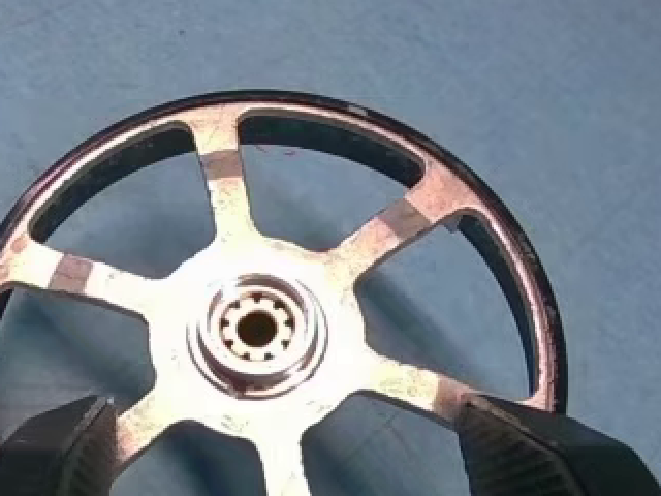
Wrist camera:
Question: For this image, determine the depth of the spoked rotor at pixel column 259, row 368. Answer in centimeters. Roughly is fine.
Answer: 10 cm

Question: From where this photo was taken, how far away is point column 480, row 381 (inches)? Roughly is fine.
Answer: 6 in

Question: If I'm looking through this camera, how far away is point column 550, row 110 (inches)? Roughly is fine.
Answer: 8 in

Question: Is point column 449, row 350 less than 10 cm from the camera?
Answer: no

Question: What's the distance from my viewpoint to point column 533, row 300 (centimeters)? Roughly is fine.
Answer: 12 cm

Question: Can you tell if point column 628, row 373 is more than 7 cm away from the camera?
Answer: yes

